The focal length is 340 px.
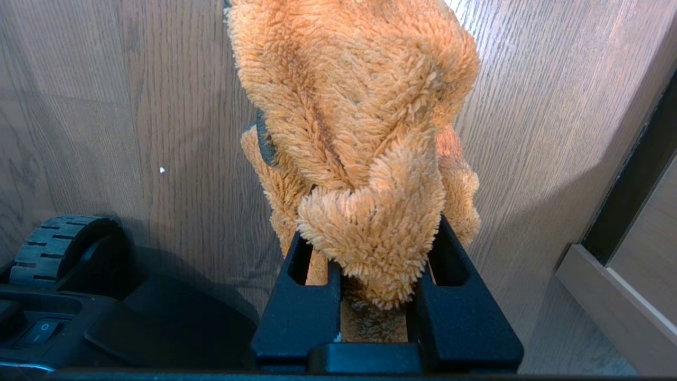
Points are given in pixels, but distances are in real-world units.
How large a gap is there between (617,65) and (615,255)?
0.776ft

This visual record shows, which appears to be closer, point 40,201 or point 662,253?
point 662,253

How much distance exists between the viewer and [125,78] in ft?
1.33

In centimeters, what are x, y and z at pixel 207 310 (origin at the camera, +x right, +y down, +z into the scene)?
(-17.7, 16.4, 45.8)

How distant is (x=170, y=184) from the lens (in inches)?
18.13

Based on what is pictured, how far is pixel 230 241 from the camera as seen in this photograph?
49.5 cm

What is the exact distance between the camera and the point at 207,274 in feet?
1.71

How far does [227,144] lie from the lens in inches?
17.19

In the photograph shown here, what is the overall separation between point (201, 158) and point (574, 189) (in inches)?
20.11

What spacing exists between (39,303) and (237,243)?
22.5cm

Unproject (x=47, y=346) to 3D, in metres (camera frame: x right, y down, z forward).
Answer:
(-0.247, 0.134, 0.286)

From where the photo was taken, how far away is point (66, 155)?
0.45m

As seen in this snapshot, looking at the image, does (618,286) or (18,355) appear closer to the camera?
(18,355)

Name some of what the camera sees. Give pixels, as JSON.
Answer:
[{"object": "cloth", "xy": [354, 133]}]

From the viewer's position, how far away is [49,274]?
14.57 inches

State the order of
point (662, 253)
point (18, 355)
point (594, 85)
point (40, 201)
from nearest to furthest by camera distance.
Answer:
1. point (18, 355)
2. point (662, 253)
3. point (594, 85)
4. point (40, 201)

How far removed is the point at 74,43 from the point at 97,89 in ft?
0.17

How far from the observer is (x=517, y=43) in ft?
1.27
